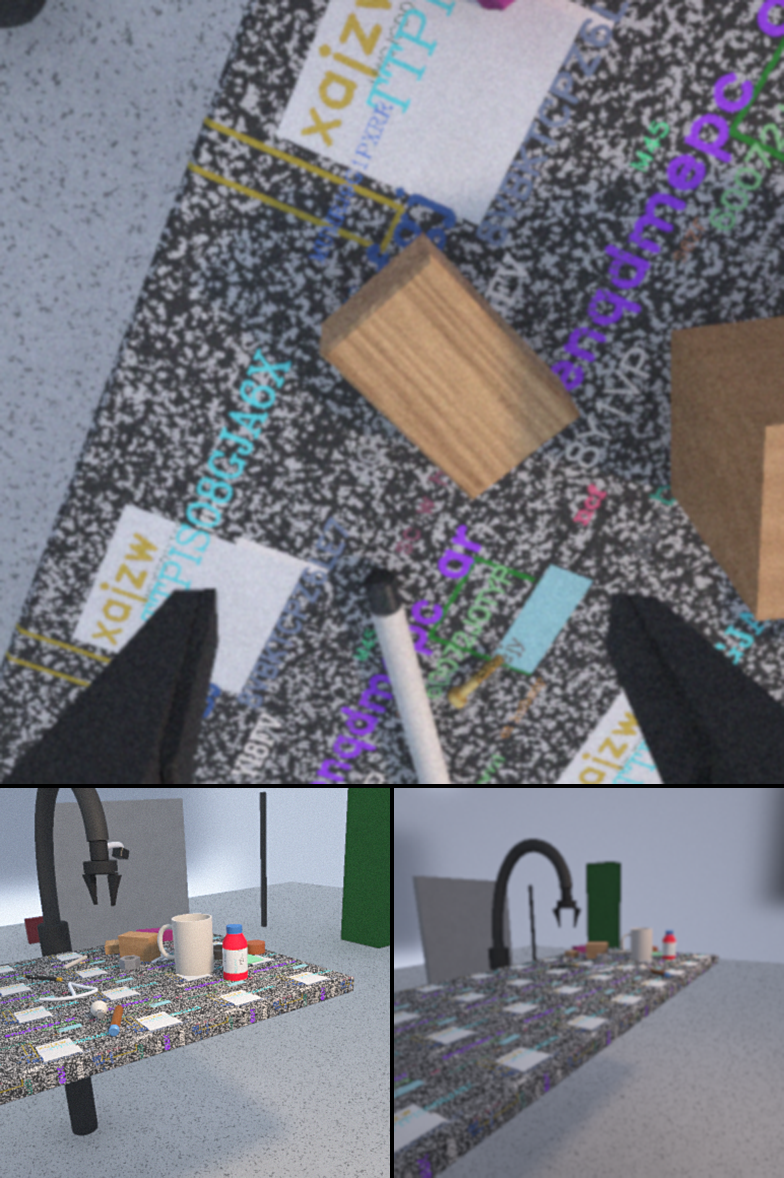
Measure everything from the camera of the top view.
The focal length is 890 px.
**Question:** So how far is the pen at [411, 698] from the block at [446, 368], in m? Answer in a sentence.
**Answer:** The segment joining the pen at [411, 698] and the block at [446, 368] has a length of 0.109 m.

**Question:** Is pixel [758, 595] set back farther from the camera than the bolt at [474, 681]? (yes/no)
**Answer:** no

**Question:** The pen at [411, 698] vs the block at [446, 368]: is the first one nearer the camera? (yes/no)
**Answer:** no

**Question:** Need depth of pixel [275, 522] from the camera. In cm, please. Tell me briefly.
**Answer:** Measured from the camera, pixel [275, 522] is 24.3 cm away.

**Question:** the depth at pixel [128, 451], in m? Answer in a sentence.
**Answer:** From the viewpoint of this photo, pixel [128, 451] is 0.231 m away.

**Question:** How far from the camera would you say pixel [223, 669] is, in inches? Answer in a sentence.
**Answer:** From where the picture was taken, pixel [223, 669] is about 10.3 in away.

